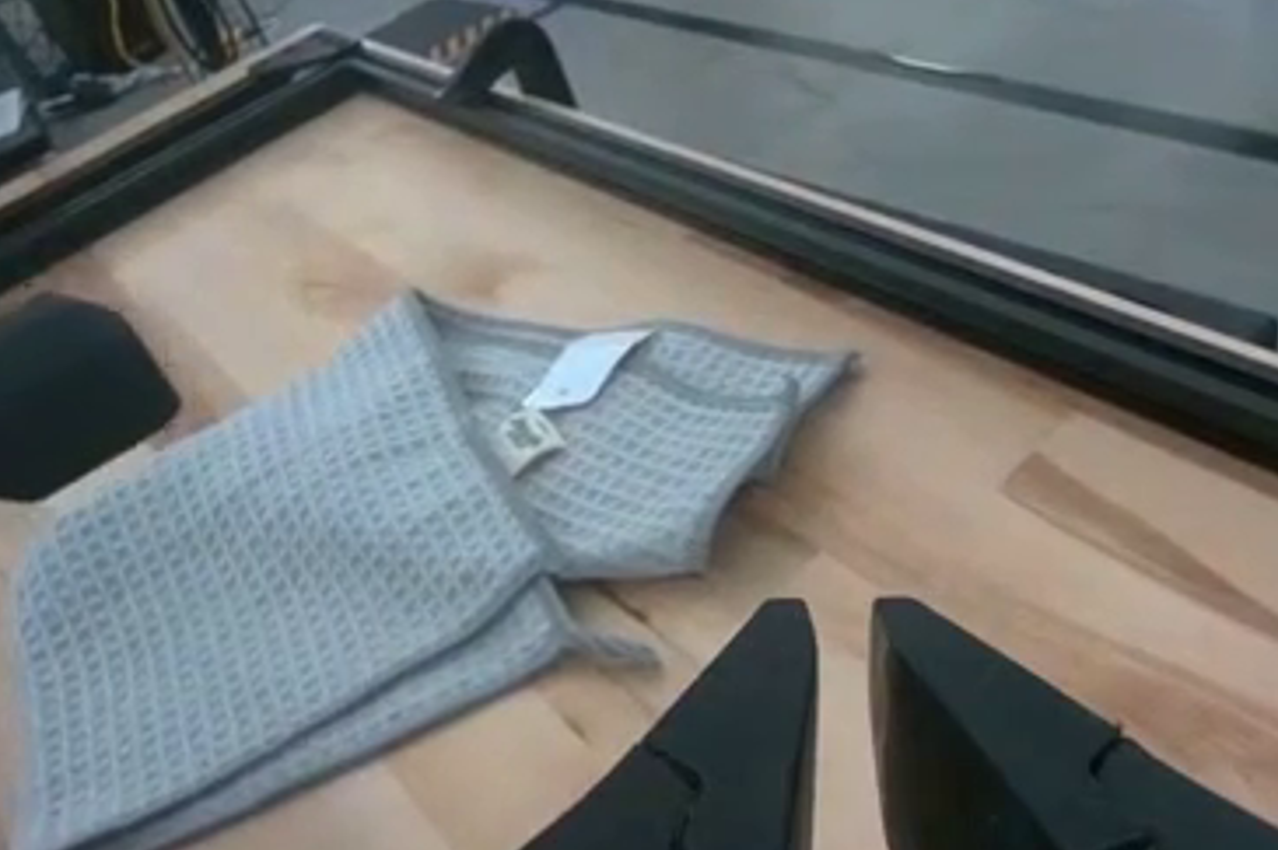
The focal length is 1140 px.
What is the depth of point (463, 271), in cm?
51.9
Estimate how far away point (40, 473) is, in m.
0.205
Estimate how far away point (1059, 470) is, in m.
0.336
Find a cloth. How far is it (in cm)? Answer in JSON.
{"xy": [285, 599], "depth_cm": 37.1}
